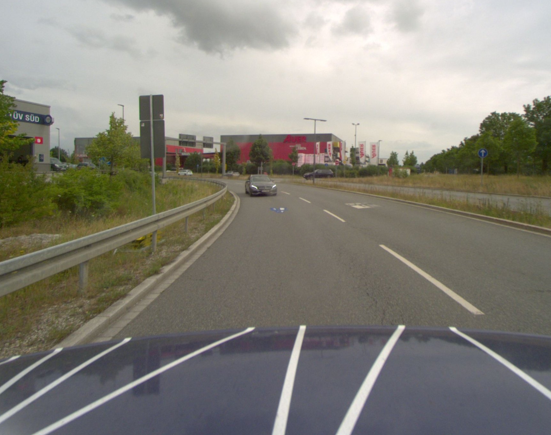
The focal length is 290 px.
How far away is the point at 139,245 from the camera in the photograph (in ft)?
17.4

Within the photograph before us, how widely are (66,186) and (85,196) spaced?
2.73ft

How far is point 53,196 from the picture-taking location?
1332 cm

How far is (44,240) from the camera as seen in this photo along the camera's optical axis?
31.0 feet

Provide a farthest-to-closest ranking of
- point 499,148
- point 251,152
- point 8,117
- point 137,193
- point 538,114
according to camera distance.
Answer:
point 251,152
point 499,148
point 538,114
point 137,193
point 8,117

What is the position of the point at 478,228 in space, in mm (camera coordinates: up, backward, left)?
(-298, -7435, -5459)

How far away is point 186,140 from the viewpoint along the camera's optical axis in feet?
166

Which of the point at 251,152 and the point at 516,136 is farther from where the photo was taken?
the point at 251,152

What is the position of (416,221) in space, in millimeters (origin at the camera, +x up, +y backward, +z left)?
(-140, -8881, -4465)

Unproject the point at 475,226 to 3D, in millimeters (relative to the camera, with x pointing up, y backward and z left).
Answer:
(-273, -7607, -5509)

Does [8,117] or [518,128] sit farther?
[518,128]

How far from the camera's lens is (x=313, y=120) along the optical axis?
28.9 meters

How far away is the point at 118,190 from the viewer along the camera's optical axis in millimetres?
16605

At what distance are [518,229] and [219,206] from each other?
10.3 metres

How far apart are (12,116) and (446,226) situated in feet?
44.4

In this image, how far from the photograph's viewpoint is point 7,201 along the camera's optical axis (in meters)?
10.4

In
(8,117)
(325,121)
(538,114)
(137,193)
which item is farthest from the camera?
(538,114)

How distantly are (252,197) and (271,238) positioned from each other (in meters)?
12.3

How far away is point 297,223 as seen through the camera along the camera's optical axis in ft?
32.2

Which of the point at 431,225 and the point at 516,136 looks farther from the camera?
the point at 516,136

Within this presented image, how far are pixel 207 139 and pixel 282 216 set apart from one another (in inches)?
1812

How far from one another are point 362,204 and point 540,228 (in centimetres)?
734

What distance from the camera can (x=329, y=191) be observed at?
21.5 m
